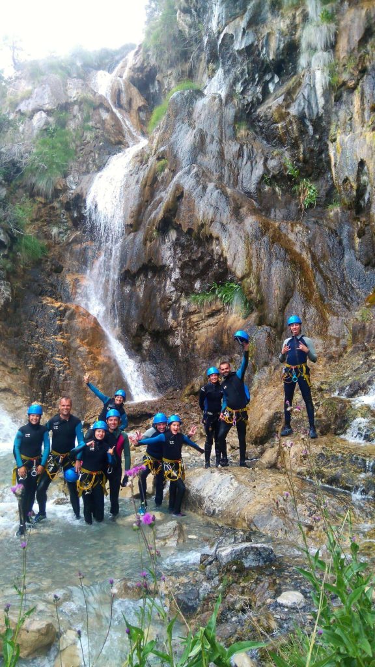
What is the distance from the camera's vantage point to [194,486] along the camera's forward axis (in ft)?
23.3

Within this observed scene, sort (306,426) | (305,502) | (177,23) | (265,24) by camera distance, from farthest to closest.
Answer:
(177,23) → (265,24) → (306,426) → (305,502)

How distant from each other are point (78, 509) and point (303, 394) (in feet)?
13.2

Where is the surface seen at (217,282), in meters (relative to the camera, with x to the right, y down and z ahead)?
(0.89, -1.51, 13.23)

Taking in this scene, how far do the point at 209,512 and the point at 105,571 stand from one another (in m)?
1.95

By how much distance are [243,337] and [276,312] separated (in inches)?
182

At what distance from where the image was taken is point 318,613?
1753 mm

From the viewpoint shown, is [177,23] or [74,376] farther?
[177,23]

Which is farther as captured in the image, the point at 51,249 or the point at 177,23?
the point at 177,23

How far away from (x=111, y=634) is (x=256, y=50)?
59.9 ft

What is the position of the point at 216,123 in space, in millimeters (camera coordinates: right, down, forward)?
(1041, -7541, 16109)

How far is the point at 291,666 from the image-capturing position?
205 cm

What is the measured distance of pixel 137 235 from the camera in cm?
1561

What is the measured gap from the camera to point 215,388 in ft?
25.5

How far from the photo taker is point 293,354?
297 inches

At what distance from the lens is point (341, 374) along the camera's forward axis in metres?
9.34

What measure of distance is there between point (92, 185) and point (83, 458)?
15.7 metres

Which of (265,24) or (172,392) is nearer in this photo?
(172,392)

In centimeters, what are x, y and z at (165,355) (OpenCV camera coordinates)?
(-70, 68, 1395)

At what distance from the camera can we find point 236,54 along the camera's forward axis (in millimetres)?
17109

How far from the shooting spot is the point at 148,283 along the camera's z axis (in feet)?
48.2

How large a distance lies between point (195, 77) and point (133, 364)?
16229 mm

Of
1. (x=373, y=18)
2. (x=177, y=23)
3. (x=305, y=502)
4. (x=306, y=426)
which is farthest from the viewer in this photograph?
(x=177, y=23)
